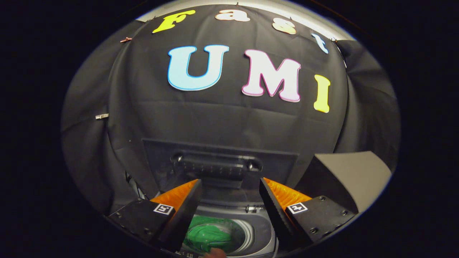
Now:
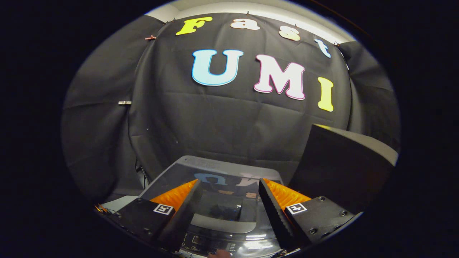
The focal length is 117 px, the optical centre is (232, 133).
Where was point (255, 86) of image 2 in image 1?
[243, 88]
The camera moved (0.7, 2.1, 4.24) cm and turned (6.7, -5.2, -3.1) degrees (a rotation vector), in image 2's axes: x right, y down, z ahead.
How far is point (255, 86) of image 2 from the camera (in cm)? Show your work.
In image 1: (243, 88)
Lens distortion: too large to triangulate
Depth ≈ 21.4 cm
